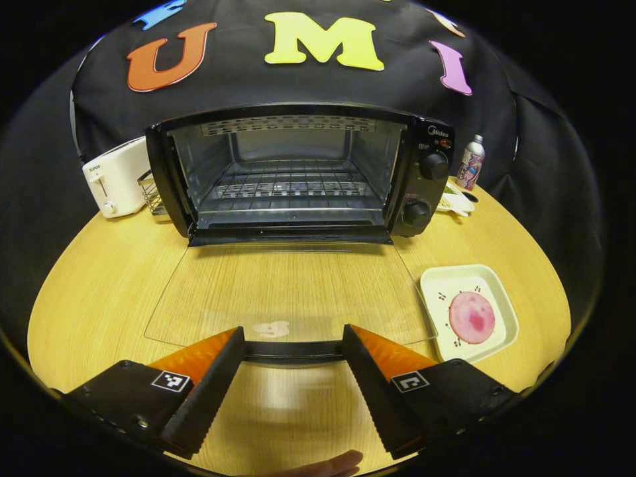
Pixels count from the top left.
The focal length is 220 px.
> Which is nearer in depth, the oven at pixel (299, 175) or point (389, 362)?
point (389, 362)
> From the camera's point of view, is point (406, 95) more than 40 in away?
Nope
> How far are the oven at pixel (299, 175) and point (389, 362) from each other, in inches? Leave out the unit.
13.2
> Please tell me whether point (301, 341) or point (130, 258) is farther from the camera.
point (130, 258)
> Estimate the distance between the camera and point (432, 203). In inches, please. Leave out the unit.
9.2
> depth of point (379, 282)
In inches, please. Leave out the unit.
9.3
